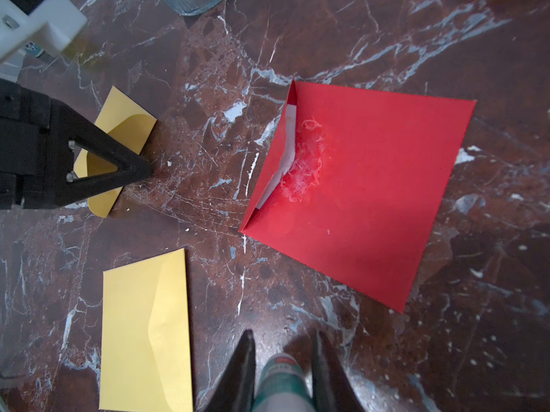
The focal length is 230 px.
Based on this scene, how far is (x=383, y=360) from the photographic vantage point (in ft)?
0.387

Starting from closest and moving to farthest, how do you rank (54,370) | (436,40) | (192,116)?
(436,40), (192,116), (54,370)

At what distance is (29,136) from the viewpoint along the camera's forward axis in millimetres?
141

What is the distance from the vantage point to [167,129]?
0.230 m

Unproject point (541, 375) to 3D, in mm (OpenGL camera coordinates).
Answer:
(111, -66, -93)

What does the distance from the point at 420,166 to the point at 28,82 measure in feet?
2.085

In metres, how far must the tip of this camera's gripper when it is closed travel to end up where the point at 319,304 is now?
0.049

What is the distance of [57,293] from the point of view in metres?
0.268

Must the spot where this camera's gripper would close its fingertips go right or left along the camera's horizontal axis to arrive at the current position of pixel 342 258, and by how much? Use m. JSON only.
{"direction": "right", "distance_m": 0.036}

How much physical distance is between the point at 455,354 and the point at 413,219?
6.1cm

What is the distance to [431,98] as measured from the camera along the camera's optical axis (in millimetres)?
129

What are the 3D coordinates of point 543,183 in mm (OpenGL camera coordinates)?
(123, 9, -102)

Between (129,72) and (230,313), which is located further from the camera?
(129,72)

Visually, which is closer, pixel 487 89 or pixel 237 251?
pixel 487 89

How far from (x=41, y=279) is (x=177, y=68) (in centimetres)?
28.6

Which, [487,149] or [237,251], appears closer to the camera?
[487,149]

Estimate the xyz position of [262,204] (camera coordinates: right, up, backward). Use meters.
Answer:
(-0.009, 0.001, -0.159)

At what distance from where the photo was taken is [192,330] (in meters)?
0.176

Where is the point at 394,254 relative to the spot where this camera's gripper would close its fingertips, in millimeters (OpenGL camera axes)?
(61, 27, -28)

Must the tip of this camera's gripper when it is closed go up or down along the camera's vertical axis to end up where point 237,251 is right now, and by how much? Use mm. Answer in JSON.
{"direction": "up", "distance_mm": 20}

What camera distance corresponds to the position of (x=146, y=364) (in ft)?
0.617

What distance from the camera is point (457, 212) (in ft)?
0.377

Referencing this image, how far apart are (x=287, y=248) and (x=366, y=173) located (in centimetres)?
6.5

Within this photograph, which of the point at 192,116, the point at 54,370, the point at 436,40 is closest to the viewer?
the point at 436,40

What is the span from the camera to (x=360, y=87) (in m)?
0.149

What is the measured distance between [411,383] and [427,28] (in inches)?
7.24

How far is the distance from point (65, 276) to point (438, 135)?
37.0 centimetres
